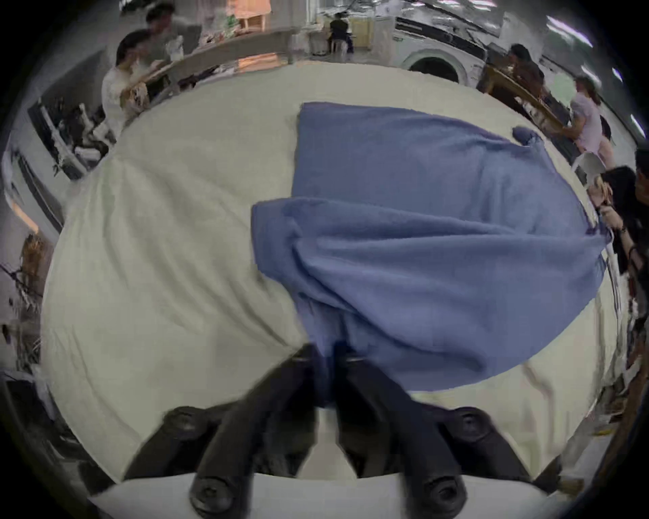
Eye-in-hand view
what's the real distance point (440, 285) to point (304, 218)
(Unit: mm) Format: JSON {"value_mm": 107}
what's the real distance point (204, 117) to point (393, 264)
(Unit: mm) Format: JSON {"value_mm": 408}
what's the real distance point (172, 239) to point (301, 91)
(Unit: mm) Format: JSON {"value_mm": 342}
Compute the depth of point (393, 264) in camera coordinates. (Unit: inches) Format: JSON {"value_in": 4.9}
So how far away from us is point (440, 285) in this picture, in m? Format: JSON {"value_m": 0.119}
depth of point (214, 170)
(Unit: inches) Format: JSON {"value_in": 6.7}
